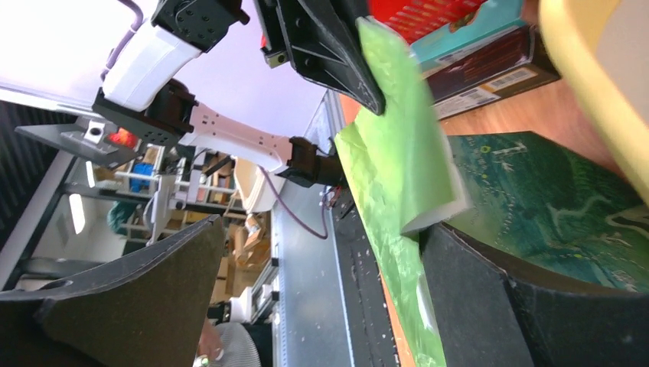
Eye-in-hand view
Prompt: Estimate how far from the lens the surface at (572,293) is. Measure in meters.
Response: 0.055m.

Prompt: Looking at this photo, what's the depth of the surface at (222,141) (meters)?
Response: 0.547m.

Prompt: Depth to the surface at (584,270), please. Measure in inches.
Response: 6.2in.

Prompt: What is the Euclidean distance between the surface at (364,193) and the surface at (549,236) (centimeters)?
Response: 11.2cm.

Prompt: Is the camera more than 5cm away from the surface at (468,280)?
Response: Yes.

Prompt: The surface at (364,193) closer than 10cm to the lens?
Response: No.

